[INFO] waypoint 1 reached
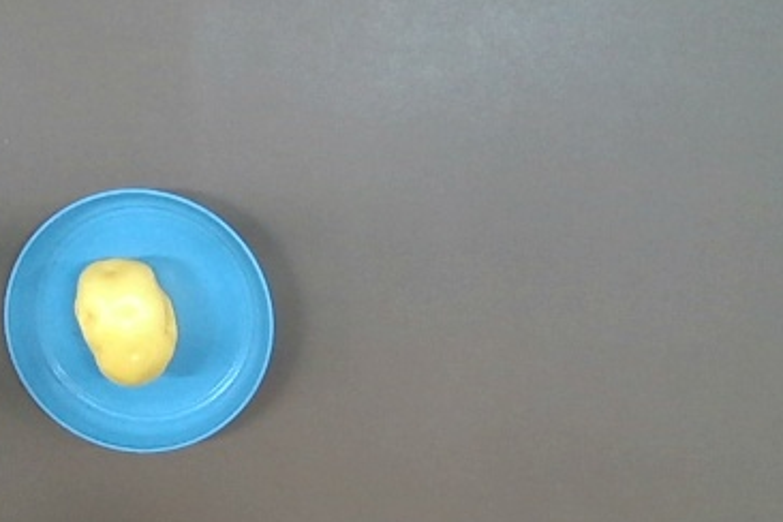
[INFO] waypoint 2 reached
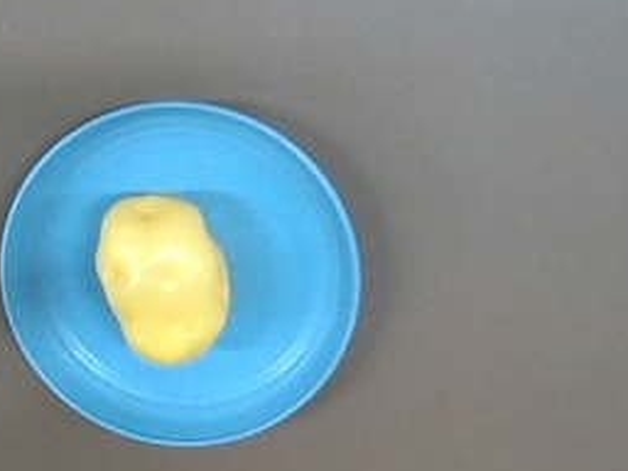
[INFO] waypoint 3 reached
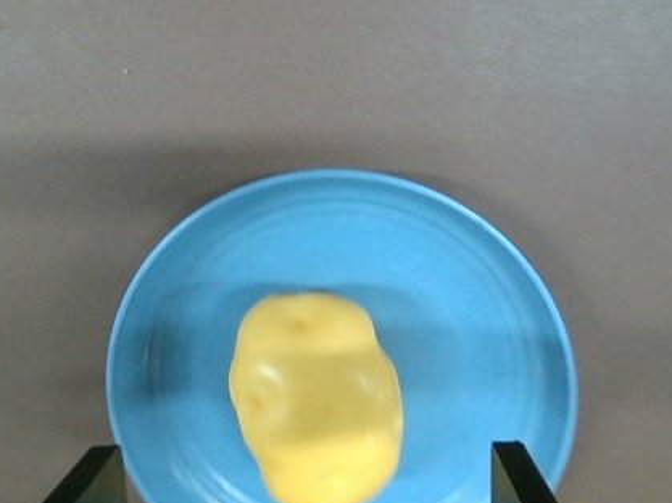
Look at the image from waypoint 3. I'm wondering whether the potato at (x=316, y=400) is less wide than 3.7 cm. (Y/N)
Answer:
N
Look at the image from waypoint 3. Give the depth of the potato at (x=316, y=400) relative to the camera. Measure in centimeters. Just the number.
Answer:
22.4
